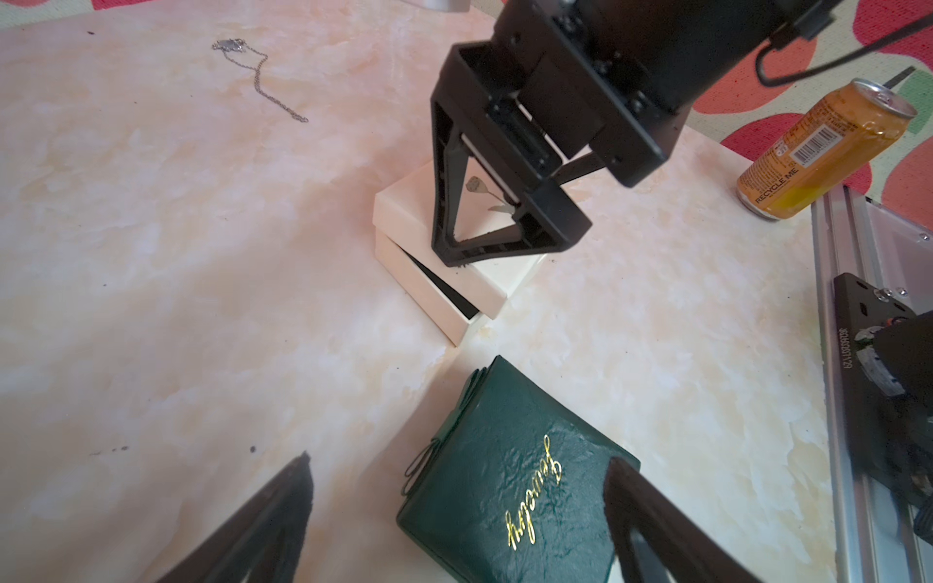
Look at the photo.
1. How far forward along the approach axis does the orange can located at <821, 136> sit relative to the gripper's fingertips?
The orange can located at <821, 136> lies ahead of the gripper tips, along the gripper axis, by 25.8 cm.
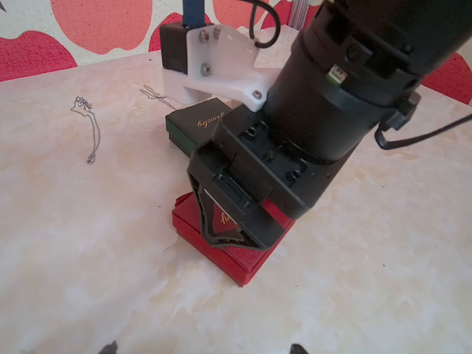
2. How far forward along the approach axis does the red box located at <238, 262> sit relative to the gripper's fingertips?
The red box located at <238, 262> lies ahead of the gripper tips, along the gripper axis, by 9.9 cm.
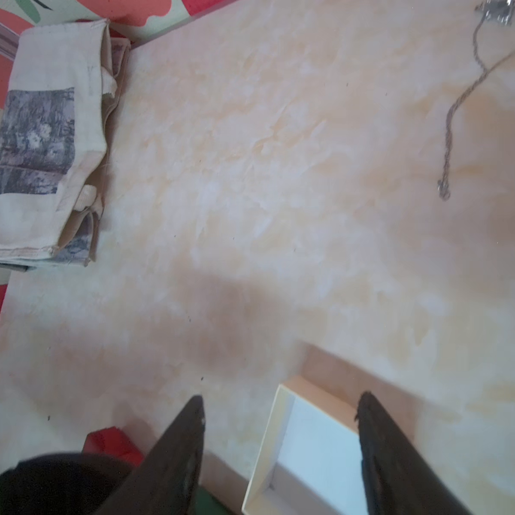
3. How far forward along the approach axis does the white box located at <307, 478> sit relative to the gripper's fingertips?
The white box located at <307, 478> lies ahead of the gripper tips, along the gripper axis, by 5.5 cm.
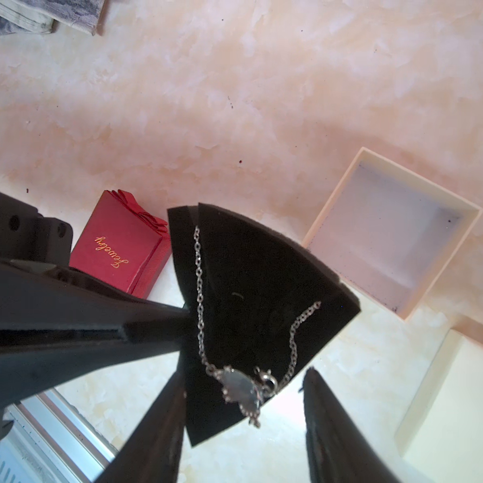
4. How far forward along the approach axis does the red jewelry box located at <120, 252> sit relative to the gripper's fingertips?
The red jewelry box located at <120, 252> lies ahead of the gripper tips, along the gripper axis, by 15.3 cm.
